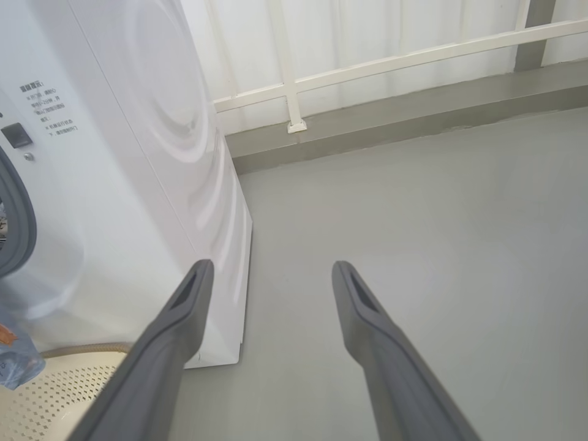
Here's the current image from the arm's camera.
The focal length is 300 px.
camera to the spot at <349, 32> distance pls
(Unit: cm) 112.5 cm
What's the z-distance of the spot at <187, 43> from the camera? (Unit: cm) 53.6 cm
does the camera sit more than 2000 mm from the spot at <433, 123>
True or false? false
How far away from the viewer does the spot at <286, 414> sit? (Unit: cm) 45.1 cm
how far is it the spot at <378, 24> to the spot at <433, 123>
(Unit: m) 0.393 m
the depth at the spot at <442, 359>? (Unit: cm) 47.8 cm
